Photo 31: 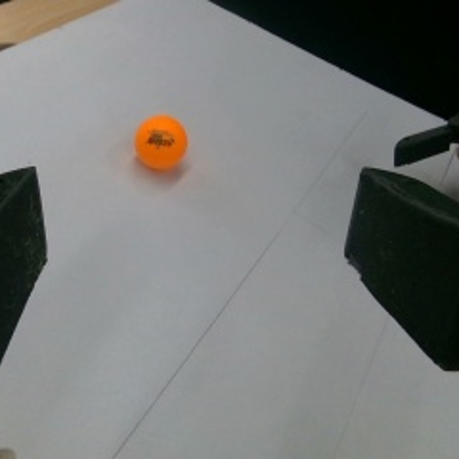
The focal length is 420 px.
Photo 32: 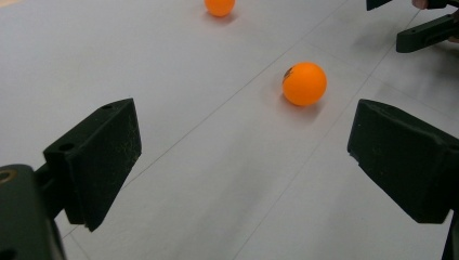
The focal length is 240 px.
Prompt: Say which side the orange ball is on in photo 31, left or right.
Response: left

